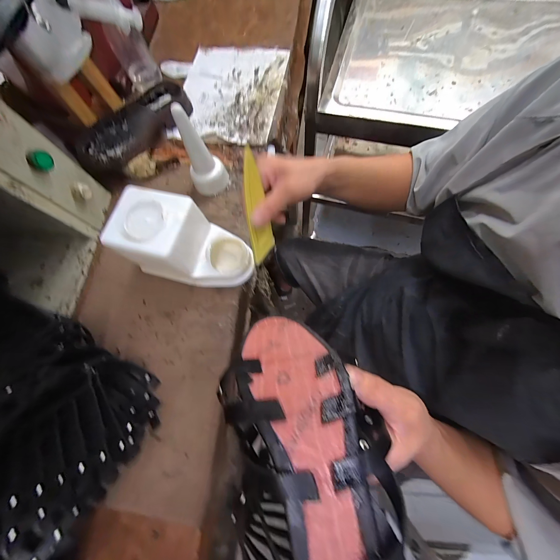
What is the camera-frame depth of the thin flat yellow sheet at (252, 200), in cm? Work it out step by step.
Edge pixels: (245, 148), (265, 257)
Actual size parallel to the image plane ≈ 13.2 cm
Apparent size = √((265 − 245)² + (257 − 148)²) = 111 px
Focal length ≈ 240 px
Distance = focal length × actual size / apparent size = 240 × 13.2 / 111 = 28.5 cm
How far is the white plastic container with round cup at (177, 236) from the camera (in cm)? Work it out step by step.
Edge pixels: (114, 208), (251, 277)
Actual size parallel to the image plane ≈ 24.8 cm
Apparent size = √((251 − 114)² + (277 − 208)²) = 153 px
Distance = focal length × actual size / apparent size = 240 × 24.8 / 153 = 38.9 cm
